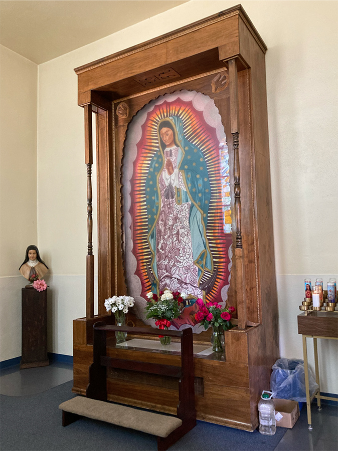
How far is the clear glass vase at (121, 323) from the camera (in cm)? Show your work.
Edge pixels: (119, 310), (121, 342)
True size ≈ 31.6 cm
Size in the image = √((121 − 119)² + (342 − 310)²) = 32 px
Focal length ≈ 380 px
Distance from the camera = focal length × true size ÷ size in the image = 380 × 31.6 ÷ 32 = 375.2 cm
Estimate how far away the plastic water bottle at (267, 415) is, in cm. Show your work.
Edge pixels: (265, 390), (268, 435)
True size ≈ 32.9 cm
Size in the image = √((268 − 265)² + (435 − 390)²) = 45 px
Distance from the camera = focal length × true size ÷ size in the image = 380 × 32.9 ÷ 45 = 277.8 cm
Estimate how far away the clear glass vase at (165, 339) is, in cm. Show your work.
Edge pixels: (161, 325), (167, 345)
True size ≈ 19.5 cm
Size in the image = √((167 − 161)² + (345 − 325)²) = 21 px
Distance from the camera = focal length × true size ÷ size in the image = 380 × 19.5 ÷ 21 = 352.9 cm
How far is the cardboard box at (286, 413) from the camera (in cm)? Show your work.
Edge pixels: (287, 399), (287, 428)
True size ≈ 21.6 cm
Size in the image = 428 − 399 = 29 px
Distance from the camera = focal length × true size ÷ size in the image = 380 × 21.6 ÷ 29 = 283.0 cm
